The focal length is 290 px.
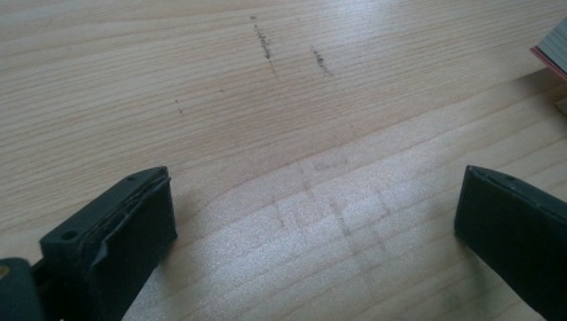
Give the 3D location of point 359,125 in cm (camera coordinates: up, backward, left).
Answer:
(1.4, -11.5, -3.0)

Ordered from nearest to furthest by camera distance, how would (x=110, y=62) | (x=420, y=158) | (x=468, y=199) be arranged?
1. (x=468, y=199)
2. (x=420, y=158)
3. (x=110, y=62)

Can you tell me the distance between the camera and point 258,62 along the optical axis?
0.13 meters

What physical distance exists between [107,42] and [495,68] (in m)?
0.18

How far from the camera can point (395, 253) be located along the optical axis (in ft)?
0.31

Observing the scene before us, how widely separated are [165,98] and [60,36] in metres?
0.07

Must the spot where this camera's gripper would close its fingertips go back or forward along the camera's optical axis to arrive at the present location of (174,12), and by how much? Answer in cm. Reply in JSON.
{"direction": "forward", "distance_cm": 3.1}

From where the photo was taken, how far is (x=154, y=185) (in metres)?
0.08

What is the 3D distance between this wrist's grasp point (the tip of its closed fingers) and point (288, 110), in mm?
29

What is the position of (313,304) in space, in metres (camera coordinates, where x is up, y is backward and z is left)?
(-0.044, -0.088, -0.009)

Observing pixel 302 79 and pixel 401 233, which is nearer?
pixel 401 233

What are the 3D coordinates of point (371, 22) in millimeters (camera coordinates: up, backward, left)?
(67, -140, -42)

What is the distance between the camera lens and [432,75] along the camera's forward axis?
0.12 meters

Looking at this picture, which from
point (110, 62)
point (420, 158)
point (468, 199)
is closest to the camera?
point (468, 199)

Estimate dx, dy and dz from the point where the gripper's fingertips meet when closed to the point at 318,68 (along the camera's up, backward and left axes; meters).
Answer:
(0.048, -0.014, -0.006)

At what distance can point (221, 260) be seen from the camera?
3.71 inches

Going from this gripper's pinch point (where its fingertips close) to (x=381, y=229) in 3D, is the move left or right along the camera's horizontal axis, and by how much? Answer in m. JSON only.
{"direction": "right", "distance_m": 0.023}

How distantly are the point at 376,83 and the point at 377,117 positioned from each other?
0.02 metres

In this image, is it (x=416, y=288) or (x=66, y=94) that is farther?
(x=66, y=94)

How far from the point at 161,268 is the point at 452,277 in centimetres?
9.3

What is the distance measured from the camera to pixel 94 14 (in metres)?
0.14

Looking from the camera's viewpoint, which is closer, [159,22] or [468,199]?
[468,199]

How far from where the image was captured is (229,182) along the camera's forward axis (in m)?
0.10

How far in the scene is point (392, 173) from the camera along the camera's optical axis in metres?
0.11

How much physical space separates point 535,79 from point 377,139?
0.08m

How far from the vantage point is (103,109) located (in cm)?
11.9

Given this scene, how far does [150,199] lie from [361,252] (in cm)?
6.6
